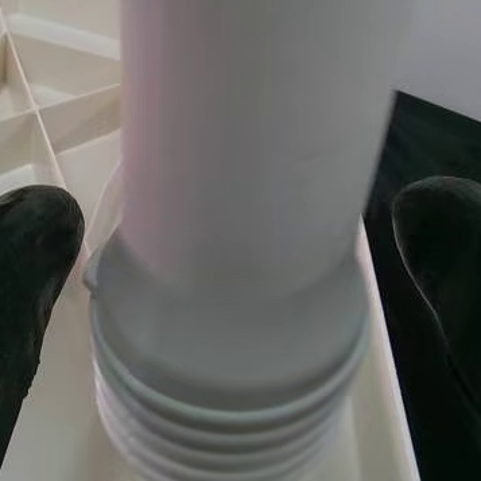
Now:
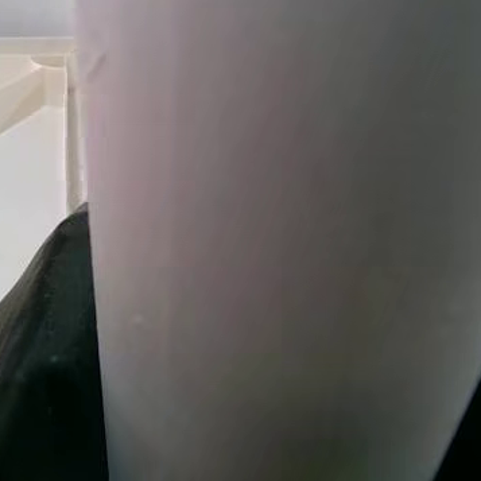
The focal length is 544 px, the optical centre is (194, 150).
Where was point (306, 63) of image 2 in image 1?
out of view
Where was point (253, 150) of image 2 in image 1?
out of view
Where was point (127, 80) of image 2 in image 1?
out of view
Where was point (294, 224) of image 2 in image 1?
out of view
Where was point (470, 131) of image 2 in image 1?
out of view
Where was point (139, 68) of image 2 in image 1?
out of view
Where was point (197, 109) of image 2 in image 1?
out of view
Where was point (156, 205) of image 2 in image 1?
out of view
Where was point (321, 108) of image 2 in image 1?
out of view
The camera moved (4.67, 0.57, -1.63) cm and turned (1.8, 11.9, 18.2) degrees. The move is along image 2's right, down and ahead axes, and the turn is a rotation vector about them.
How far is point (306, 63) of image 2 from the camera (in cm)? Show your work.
Match in image 1: out of view, so can't triangulate
Depth ≈ 4.7 cm
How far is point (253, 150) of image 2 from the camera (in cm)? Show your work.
Match in image 1: out of view, so can't triangulate
Depth ≈ 5.1 cm
